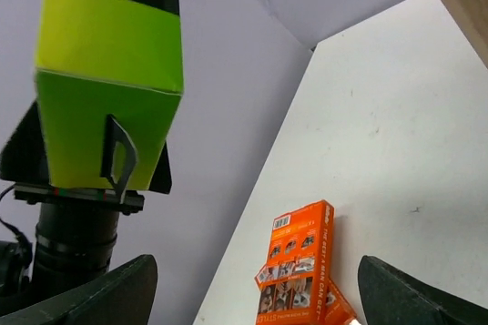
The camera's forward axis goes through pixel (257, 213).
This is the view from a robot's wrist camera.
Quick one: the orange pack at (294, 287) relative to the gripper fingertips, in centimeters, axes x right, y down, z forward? (4.9, 7.4, 30.2)
